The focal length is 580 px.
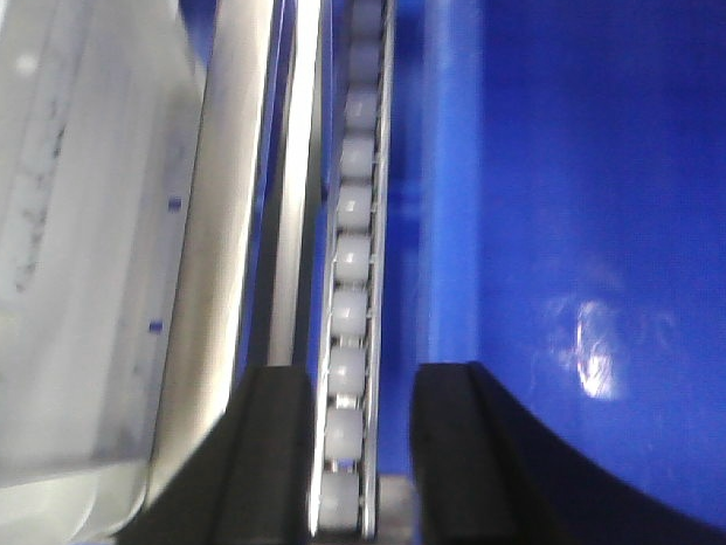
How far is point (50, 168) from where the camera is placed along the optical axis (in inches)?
8.45

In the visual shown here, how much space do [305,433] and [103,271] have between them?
0.203 meters

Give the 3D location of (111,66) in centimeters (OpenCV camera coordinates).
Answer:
(-11.2, -9.2, 25.6)

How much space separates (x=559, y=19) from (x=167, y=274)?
0.295m

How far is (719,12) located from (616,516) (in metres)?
0.425

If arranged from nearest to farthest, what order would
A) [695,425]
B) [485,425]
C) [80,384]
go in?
[485,425]
[80,384]
[695,425]

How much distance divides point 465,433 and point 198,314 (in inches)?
10.11

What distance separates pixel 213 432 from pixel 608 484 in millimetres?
54

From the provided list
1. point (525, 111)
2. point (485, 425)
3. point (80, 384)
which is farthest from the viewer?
point (525, 111)

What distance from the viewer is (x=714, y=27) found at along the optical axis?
1.211 feet

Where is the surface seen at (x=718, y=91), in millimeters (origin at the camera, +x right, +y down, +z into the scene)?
(217, -111, 353)

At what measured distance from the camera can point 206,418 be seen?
0.305 metres

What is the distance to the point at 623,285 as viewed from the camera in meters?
0.326

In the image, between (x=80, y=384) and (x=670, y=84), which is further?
(x=670, y=84)

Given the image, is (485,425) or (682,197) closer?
(485,425)

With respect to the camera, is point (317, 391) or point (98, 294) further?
point (317, 391)

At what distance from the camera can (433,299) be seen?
7.84 inches

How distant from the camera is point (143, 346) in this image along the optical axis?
1.007 feet

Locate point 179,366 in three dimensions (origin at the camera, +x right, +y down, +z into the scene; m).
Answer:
(-0.099, 0.050, 0.314)

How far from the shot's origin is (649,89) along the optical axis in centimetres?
35.7

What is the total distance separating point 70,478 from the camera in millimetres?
221

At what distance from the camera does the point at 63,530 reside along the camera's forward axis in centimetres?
22.0

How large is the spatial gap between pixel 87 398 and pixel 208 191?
136 millimetres
